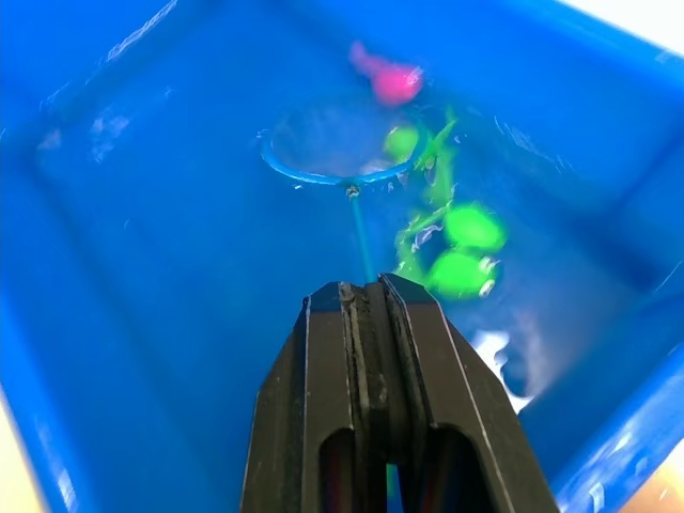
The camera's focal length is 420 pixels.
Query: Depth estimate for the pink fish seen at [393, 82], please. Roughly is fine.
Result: Roughly 18 cm.
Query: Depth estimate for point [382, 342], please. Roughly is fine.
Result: Roughly 7 cm.
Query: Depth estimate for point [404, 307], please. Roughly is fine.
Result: Roughly 7 cm.
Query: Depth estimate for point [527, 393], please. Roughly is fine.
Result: Roughly 13 cm.
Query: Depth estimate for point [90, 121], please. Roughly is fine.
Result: Roughly 21 cm.
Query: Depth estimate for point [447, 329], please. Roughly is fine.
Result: Roughly 7 cm.
